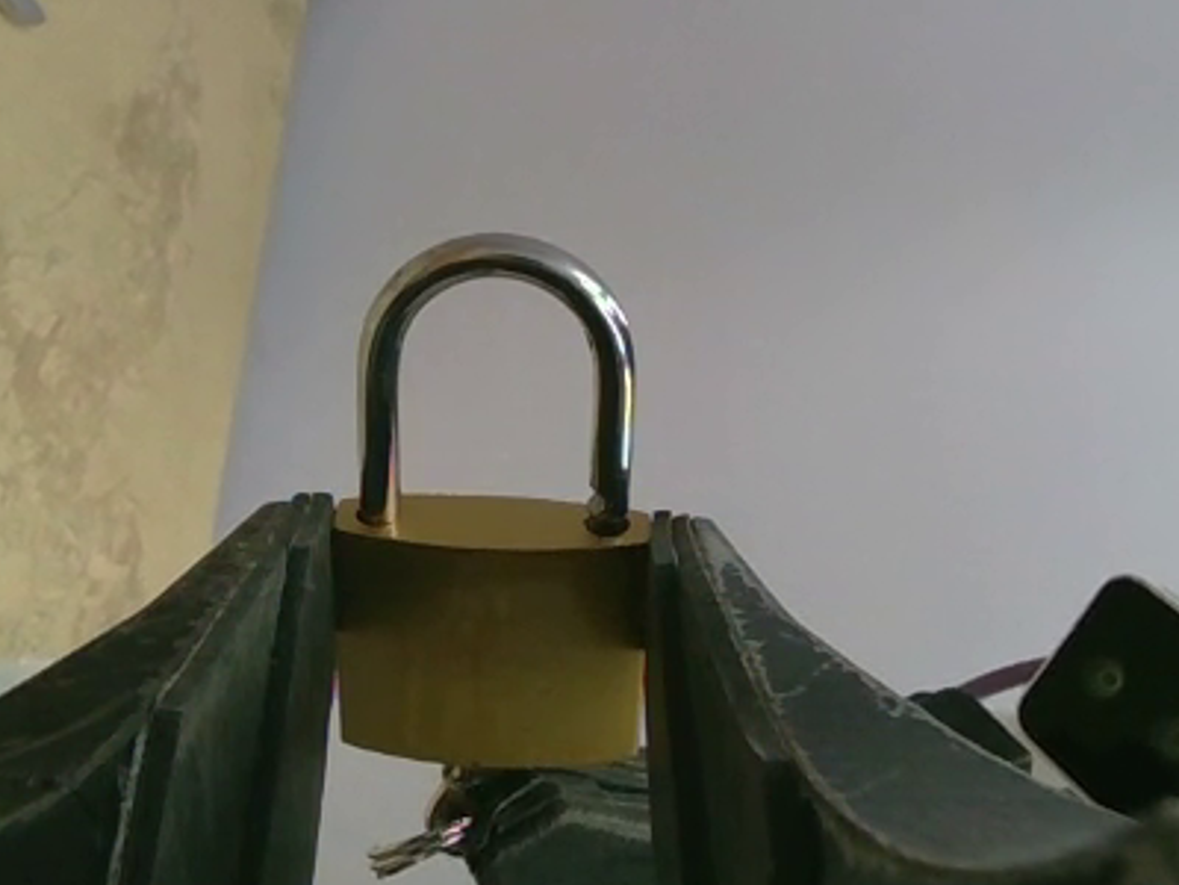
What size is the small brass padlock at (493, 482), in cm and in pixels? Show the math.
Real size ≈ 6.0 cm
Edges: (479, 766), (506, 236)
Apparent size = √((506 - 479)² + (766 - 236)²) = 531 px
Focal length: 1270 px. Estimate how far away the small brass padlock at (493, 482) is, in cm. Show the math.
Depth = focal length × real size / apparent size = 1270 × 6.0 / 531 = 14.4 cm
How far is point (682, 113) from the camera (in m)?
0.804
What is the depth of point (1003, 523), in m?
0.701
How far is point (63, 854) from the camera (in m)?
0.062
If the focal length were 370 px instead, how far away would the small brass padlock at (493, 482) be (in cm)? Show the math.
Depth = focal length × real size / apparent size = 370 × 6.0 / 531 = 4.2 cm
